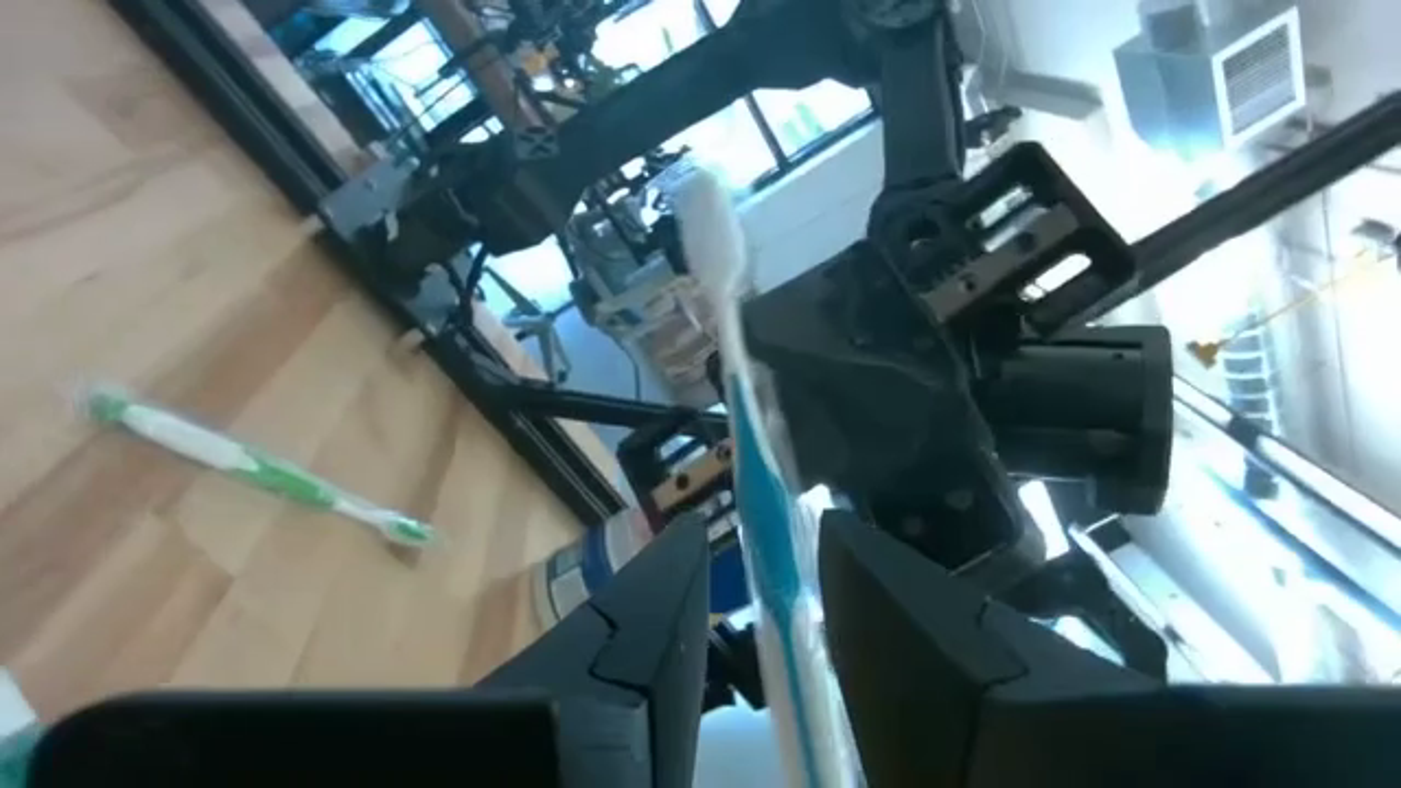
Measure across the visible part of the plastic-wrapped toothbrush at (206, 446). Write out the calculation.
Actual span ≈ 19.4 cm
Edges: (85, 396), (432, 541)
Apparent span = √((432 − 85)² + (541 − 396)²) = 376 px
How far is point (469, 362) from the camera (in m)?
0.592
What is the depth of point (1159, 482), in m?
0.253
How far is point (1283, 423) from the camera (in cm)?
311.5
